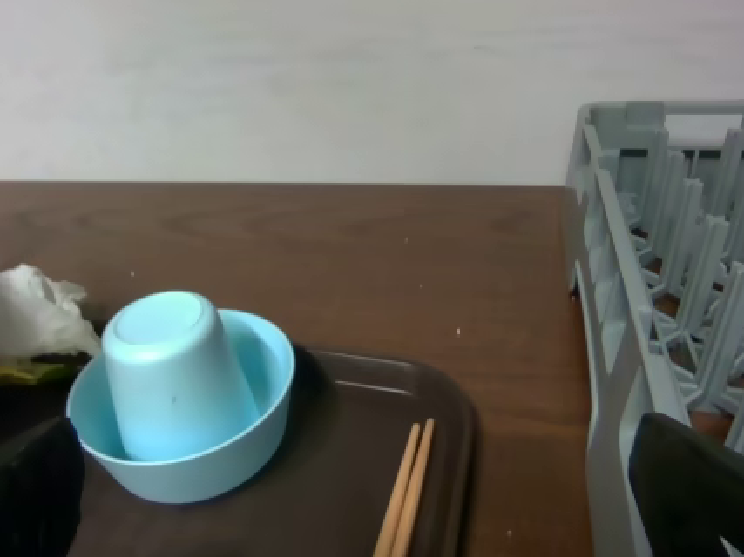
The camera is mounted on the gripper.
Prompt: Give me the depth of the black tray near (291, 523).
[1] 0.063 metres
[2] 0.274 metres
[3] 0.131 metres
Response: [2]

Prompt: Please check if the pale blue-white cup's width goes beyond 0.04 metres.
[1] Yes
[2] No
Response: [1]

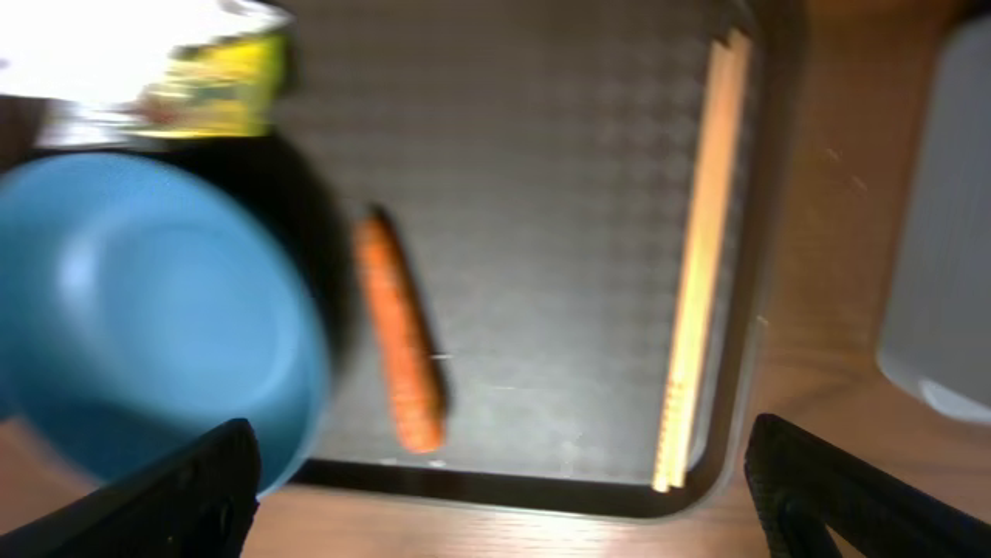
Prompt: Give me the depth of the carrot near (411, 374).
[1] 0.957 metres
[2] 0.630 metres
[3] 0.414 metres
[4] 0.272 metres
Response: [4]

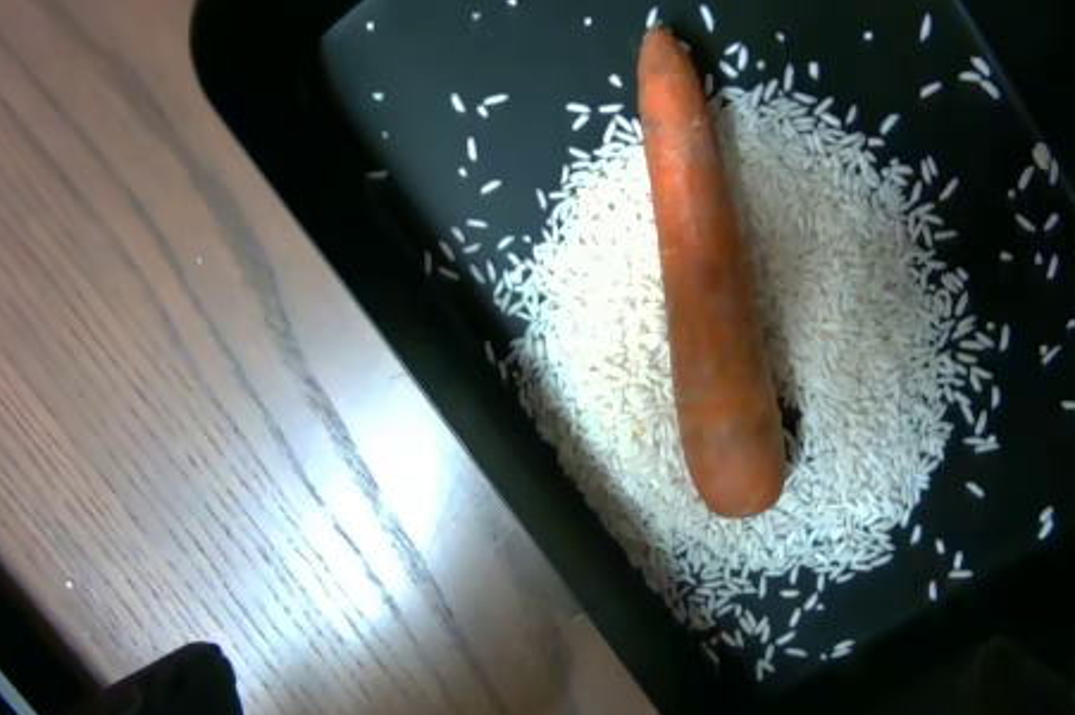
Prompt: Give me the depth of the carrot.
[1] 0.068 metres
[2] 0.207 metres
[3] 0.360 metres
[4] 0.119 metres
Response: [2]

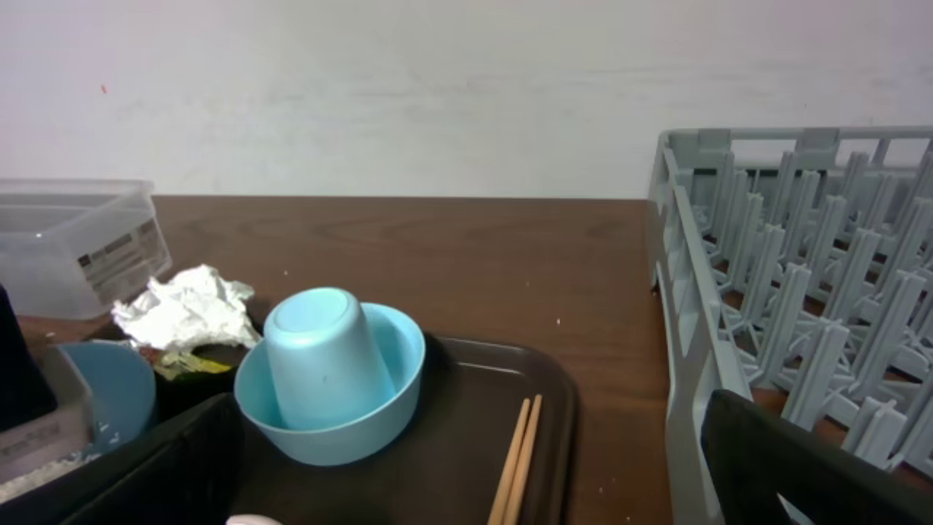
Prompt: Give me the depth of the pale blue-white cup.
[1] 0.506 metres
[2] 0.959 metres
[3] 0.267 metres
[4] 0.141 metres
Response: [3]

